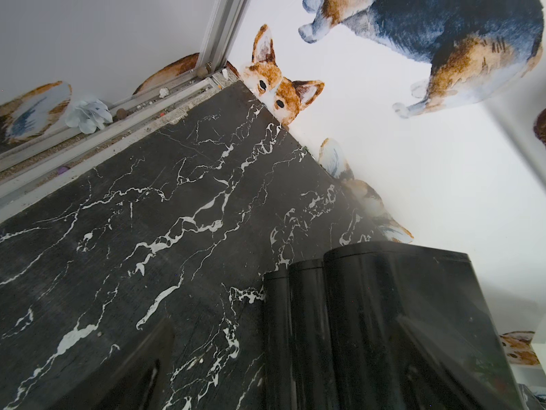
Question: Which is at less depth: the spot at pixel (x=310, y=390) or the spot at pixel (x=237, y=365)?
Options: the spot at pixel (x=237, y=365) | the spot at pixel (x=310, y=390)
Answer: the spot at pixel (x=310, y=390)

Question: How far back from the lens is the spot at pixel (x=528, y=323)?
Options: 224 centimetres | 485 centimetres | 48 centimetres | 103 centimetres
Answer: 48 centimetres

Question: Camera-to-spot at pixel (x=544, y=96) range?
Options: 27 centimetres | 61 centimetres | 40 centimetres
Answer: 27 centimetres

Question: the spot at pixel (x=353, y=214) further from lens than the spot at pixel (x=64, y=292)
Options: No | Yes
Answer: Yes

